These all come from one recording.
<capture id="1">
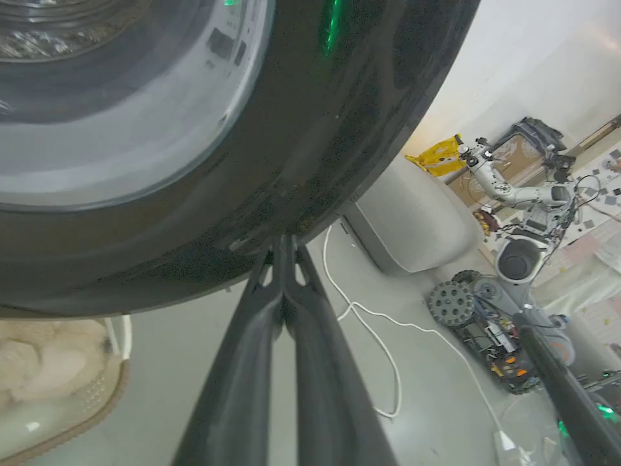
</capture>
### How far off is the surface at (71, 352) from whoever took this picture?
Approx. 35.4 centimeters.

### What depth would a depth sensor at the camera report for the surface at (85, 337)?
Approx. 36.2 centimeters.

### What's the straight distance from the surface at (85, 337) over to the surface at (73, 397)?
Approx. 7.0 centimeters.

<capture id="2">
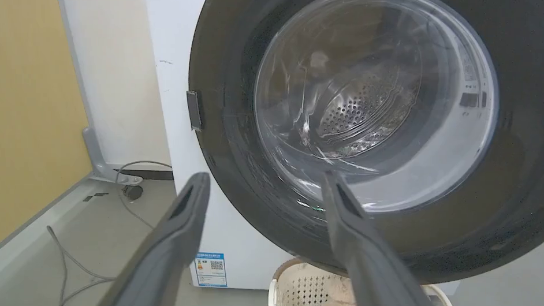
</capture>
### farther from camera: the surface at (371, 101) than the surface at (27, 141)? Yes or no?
No.

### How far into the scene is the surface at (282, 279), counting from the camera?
Approx. 55.6 centimeters.

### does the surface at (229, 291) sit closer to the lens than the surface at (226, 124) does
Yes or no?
No.

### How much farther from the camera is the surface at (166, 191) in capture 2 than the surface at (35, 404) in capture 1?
76.7 centimeters.

